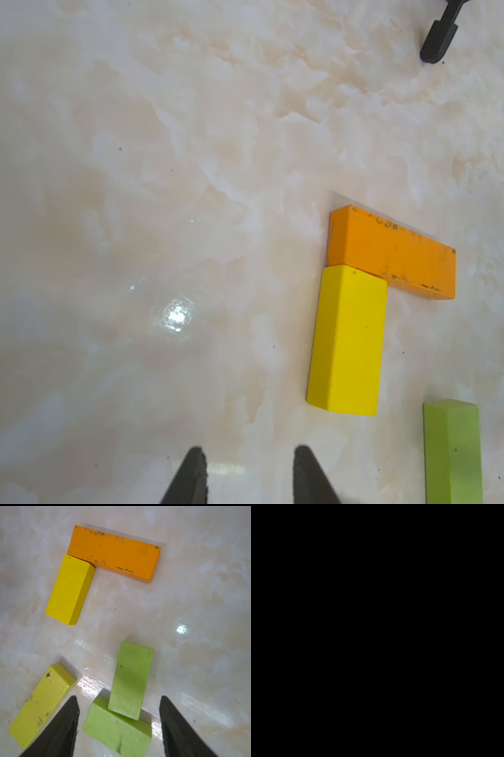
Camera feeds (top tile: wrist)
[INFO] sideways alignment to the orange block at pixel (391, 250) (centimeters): 7.0 to the right
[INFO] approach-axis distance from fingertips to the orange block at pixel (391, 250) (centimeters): 9.6
